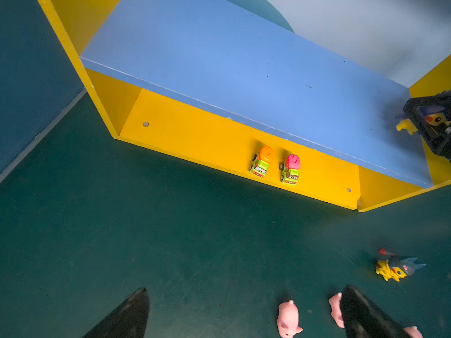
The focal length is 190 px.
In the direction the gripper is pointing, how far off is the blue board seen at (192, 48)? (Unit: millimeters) About 230 mm
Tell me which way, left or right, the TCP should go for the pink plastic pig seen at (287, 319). Right
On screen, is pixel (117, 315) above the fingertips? No
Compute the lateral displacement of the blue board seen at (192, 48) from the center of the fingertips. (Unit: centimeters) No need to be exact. 7 cm left
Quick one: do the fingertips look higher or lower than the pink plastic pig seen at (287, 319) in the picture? Higher
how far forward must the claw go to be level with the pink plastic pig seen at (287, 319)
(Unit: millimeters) About 104 mm
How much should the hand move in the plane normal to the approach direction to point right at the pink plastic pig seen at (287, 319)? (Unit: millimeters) 63 mm right, 208 mm down
